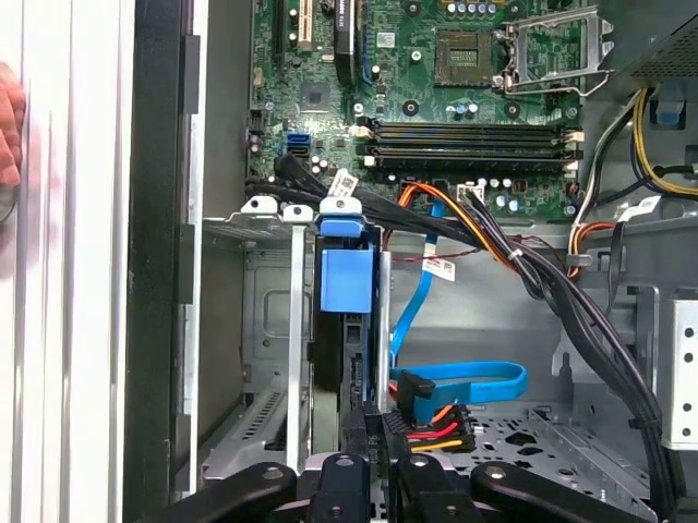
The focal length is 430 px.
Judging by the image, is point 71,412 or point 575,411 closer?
point 575,411

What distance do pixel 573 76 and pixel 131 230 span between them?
0.302 meters

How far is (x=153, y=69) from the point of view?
0.548 ft

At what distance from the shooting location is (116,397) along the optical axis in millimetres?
347

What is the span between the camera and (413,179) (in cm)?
29.9

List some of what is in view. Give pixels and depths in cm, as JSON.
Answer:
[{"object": "disk", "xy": [347, 278], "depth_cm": 18.1}]

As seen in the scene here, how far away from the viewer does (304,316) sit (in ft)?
0.617

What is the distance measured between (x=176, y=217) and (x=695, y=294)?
0.781ft

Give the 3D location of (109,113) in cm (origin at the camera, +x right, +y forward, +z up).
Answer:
(-19.2, 34.8, 12.4)

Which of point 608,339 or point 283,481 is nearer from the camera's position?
point 283,481

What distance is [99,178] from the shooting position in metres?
0.348

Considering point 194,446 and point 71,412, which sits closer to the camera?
point 194,446

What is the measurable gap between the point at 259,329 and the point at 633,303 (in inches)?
9.99

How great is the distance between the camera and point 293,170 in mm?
270

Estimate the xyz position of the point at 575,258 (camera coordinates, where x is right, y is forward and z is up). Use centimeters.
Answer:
(15.6, 29.3, 0.5)

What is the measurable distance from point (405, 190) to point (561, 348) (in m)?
0.143

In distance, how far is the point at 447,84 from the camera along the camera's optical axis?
0.318 m

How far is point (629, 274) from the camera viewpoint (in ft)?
0.840
